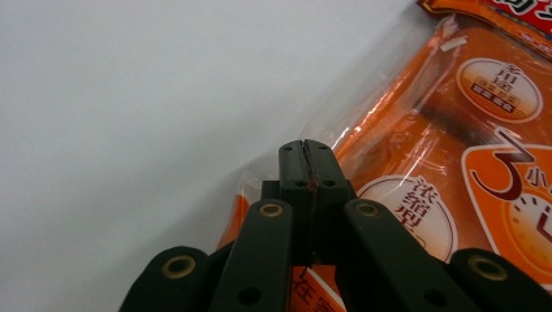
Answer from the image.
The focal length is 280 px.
- excess range of the spot at <119, 95> relative to the spot at <85, 254>: 0.028 m.
- the spot at <89, 24> vs the spot at <30, 241> nearer camera: The spot at <30, 241>.
- depth diff the spot at <435, 217> - the spot at <367, 215>: 0.031 m.
- camera depth of the spot at <448, 94>: 0.126 m.
